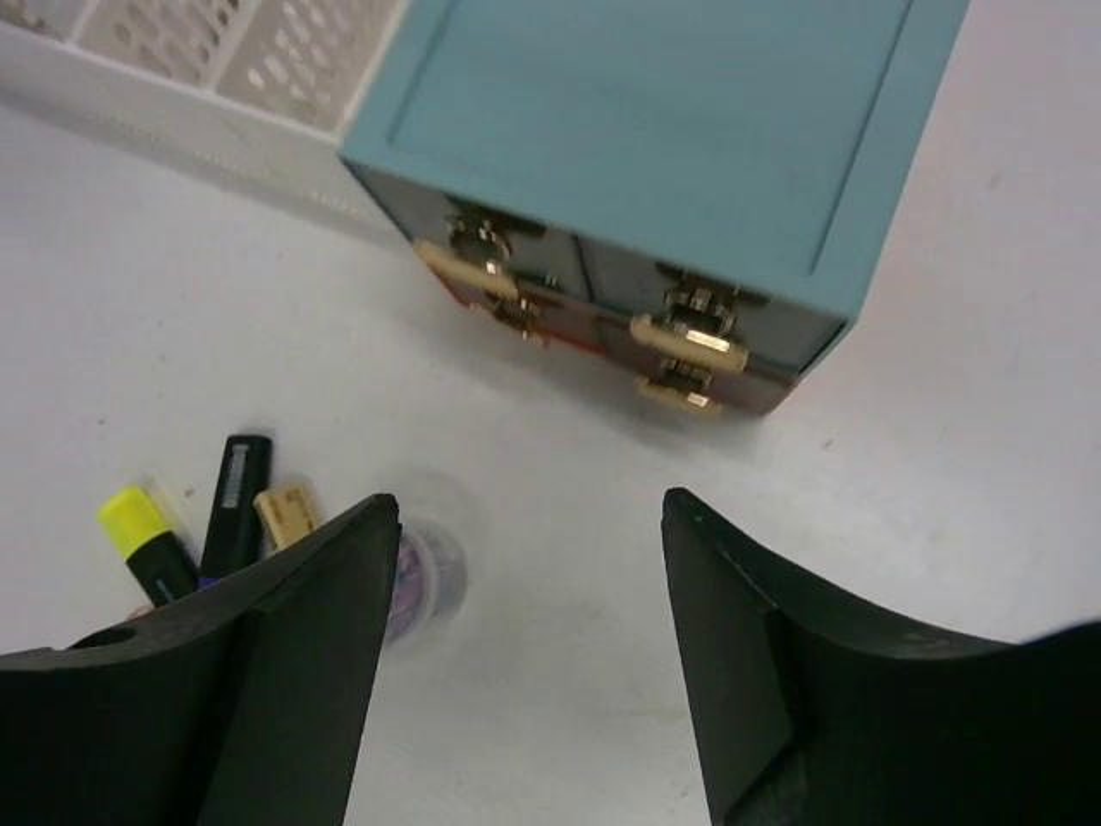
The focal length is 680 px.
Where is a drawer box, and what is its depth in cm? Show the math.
Pixel: (685, 167)
Edge pixels: (394, 40), (892, 216)
Apparent size = √((892 − 394)² + (216 − 40)²) = 528 px
True size ≈ 16.0 cm
Distance = focal length × true size / apparent size = 680 × 16.0 / 528 = 20.6 cm
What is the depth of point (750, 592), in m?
0.088
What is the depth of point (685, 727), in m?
0.304
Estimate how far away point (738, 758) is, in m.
0.089
